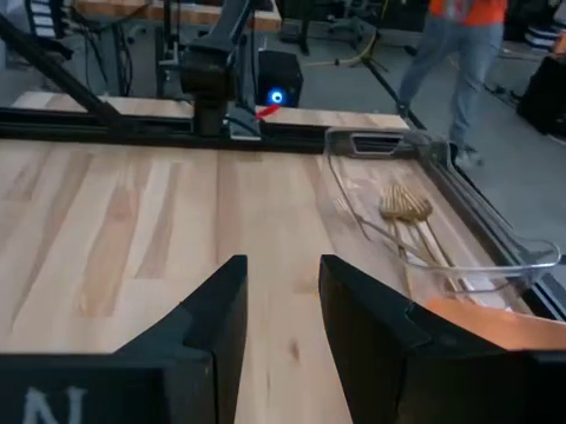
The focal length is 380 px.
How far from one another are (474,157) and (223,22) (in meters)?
2.43

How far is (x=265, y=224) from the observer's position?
1.632 ft

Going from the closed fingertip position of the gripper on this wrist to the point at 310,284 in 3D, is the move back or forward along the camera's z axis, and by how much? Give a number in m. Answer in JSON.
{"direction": "forward", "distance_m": 0.318}

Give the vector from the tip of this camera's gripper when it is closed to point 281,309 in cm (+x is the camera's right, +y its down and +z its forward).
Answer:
(-0.5, 8.3, 28.5)

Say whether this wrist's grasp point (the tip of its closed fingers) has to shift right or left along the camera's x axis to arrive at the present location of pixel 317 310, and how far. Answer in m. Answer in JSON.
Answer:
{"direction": "right", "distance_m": 0.032}

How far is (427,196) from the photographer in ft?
1.98

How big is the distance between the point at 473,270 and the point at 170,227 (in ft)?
1.20

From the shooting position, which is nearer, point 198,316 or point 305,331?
point 198,316

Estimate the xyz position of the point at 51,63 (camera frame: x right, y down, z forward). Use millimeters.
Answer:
(-345, -222, 541)

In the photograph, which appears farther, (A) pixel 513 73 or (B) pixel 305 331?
(A) pixel 513 73

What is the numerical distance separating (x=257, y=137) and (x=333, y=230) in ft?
0.74

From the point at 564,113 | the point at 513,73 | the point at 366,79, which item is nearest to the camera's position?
the point at 564,113

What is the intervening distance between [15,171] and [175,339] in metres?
0.59

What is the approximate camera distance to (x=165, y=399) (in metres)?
0.03

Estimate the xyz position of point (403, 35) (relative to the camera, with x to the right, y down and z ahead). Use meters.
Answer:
(1.403, -2.055, 4.513)

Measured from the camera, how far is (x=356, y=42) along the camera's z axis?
14.650 feet

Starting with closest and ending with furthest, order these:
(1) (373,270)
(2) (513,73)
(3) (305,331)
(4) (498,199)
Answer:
(3) (305,331) → (1) (373,270) → (4) (498,199) → (2) (513,73)

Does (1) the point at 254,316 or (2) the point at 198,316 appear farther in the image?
(1) the point at 254,316

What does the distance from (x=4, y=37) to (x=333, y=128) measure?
0.53 m

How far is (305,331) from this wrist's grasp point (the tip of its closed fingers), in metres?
0.29

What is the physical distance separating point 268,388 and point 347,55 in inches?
168.49

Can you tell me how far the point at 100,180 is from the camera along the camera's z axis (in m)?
0.52

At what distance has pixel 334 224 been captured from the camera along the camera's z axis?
1.696ft

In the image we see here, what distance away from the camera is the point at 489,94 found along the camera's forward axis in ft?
11.94

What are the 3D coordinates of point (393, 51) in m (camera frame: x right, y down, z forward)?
(1.274, -1.869, 4.494)

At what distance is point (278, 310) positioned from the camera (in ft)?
1.29

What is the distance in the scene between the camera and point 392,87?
355.9 centimetres
